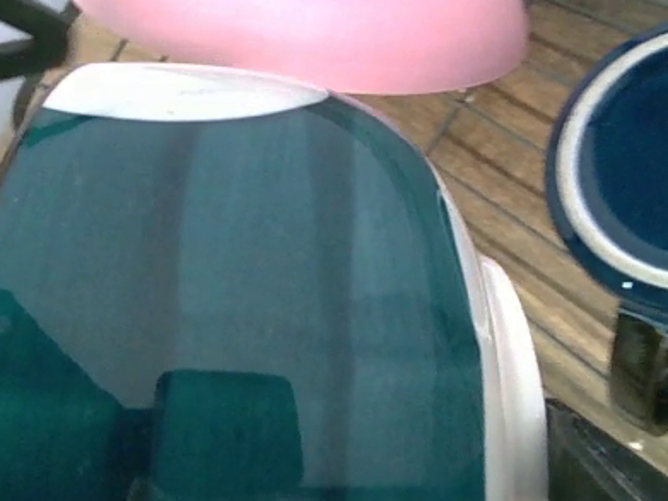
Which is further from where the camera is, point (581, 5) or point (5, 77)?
point (581, 5)

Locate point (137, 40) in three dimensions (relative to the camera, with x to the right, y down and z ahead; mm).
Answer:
(-66, -70, 214)

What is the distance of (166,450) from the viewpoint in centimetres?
6.4

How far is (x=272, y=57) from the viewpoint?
204 mm

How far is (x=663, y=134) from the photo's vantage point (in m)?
0.18

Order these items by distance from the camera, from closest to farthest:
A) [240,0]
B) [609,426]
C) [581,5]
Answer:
[240,0], [609,426], [581,5]

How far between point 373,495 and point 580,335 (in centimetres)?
23.8

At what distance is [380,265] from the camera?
7.6 cm

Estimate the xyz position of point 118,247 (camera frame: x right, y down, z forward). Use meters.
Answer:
(-0.023, 0.000, 0.071)

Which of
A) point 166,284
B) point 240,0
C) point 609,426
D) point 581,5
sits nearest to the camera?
point 166,284

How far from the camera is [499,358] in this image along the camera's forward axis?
84 mm

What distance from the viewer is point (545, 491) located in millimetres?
88

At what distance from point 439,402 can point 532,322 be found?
0.24 m

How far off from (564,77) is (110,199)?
277mm

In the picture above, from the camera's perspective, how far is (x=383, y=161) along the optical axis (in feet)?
0.28

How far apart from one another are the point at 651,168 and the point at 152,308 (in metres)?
0.15

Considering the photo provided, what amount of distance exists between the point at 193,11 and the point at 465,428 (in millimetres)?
174

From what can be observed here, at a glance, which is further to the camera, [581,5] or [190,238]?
[581,5]

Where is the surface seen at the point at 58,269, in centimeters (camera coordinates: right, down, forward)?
(-2.9, 0.2, 6.9)

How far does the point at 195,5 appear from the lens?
0.677 ft

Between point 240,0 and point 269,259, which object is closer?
point 269,259

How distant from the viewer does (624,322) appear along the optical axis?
0.19 meters

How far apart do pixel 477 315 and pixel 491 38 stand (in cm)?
18.6
